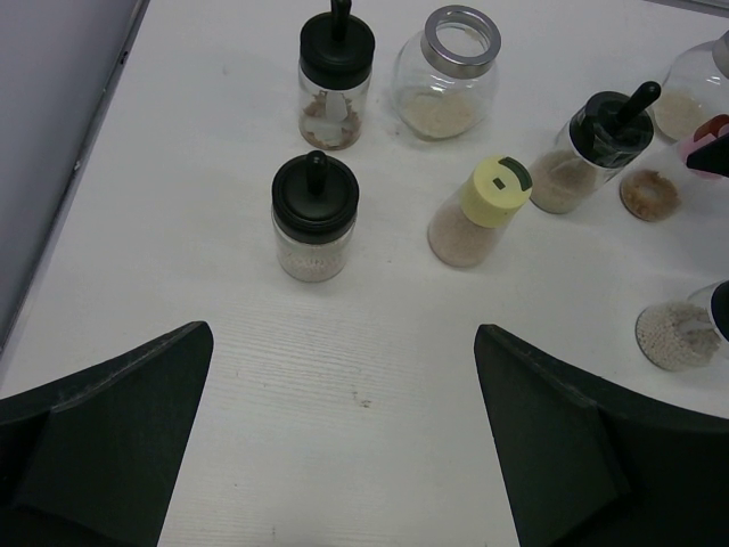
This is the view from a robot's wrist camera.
To grasp the yellow-capped jar seen at 469,222, the gripper must open about 5cm.
The silver-rimmed jar seen at 444,80 lies at roughly 39cm from the camera.
The estimated distance from the silver-rimmed jar seen at 444,80 to the yellow-capped jar seen at 469,222 is 13cm.
